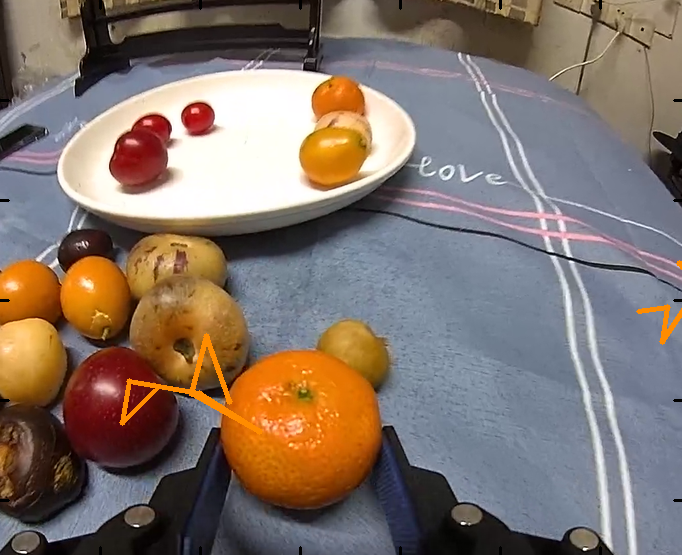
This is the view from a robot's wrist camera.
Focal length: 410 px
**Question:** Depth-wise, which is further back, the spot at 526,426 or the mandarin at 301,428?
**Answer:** spot at 526,426

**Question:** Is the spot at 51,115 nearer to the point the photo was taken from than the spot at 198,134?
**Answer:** no

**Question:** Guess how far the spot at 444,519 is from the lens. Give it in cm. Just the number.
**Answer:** 7.2

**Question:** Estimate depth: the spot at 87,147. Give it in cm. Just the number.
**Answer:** 26.1

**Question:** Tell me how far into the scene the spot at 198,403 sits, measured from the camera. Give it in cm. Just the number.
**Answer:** 14.5

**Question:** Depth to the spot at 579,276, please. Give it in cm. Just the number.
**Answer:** 21.5

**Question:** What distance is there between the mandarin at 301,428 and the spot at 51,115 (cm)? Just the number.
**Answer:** 52.5

